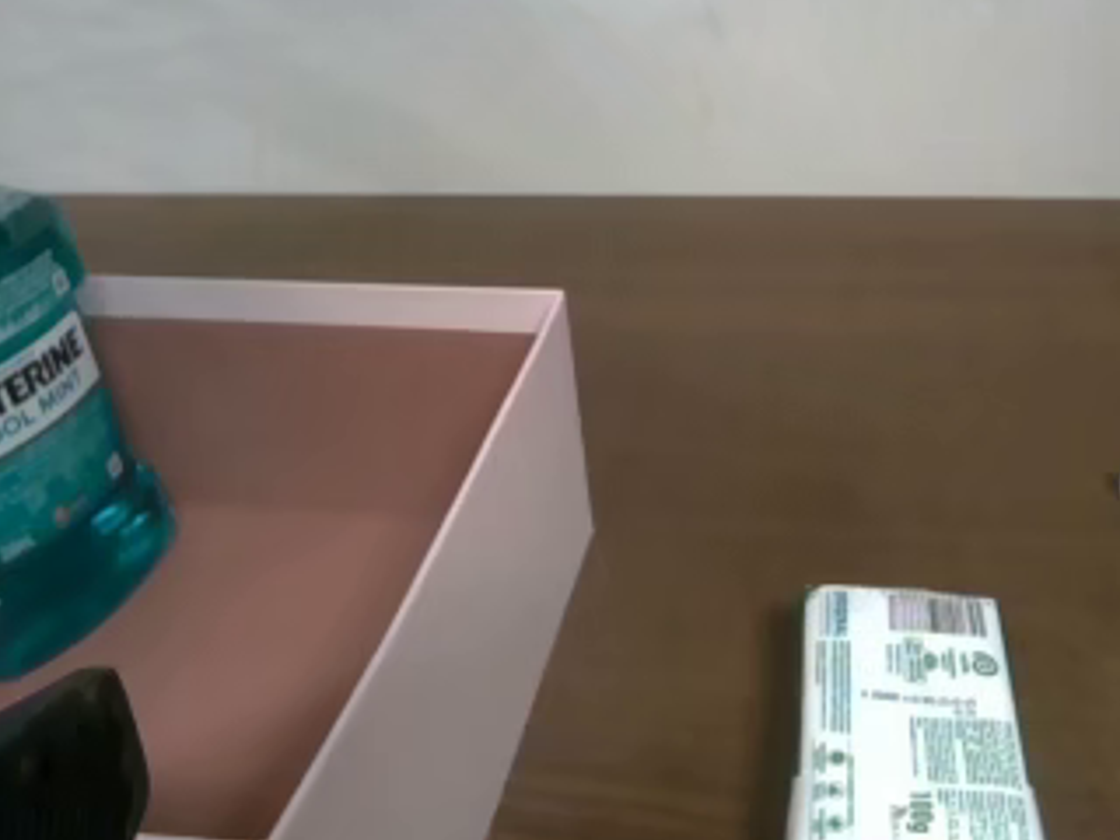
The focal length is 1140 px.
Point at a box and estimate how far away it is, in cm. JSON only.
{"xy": [922, 757], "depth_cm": 26.3}
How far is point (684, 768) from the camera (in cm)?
29.9
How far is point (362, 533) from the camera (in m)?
0.390
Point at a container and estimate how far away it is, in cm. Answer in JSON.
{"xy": [470, 687], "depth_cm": 26.7}
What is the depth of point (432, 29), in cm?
61.0
